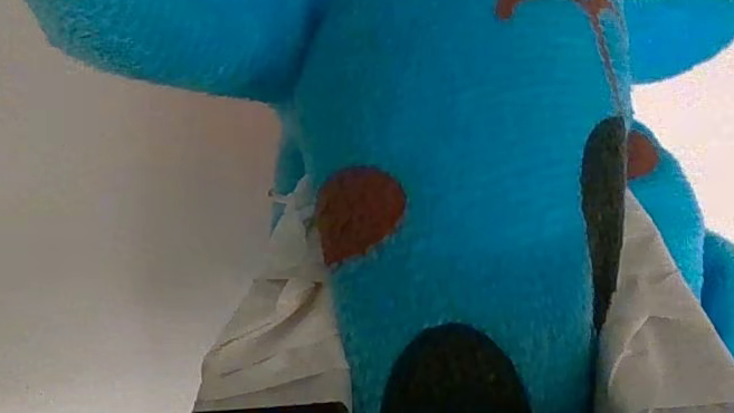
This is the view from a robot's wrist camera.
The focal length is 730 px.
Q1. The spot at pixel (688,55) or the spot at pixel (245,149): which one is farther away from the camera?
A1. the spot at pixel (245,149)

Q2. How far from the camera would you say the spot at pixel (15,259) is? No need to be exact.
A2. 21 cm

Q3. Looking at this photo, what's the depth of the spot at pixel (113,257)? No need to be exact.
A3. 22 cm

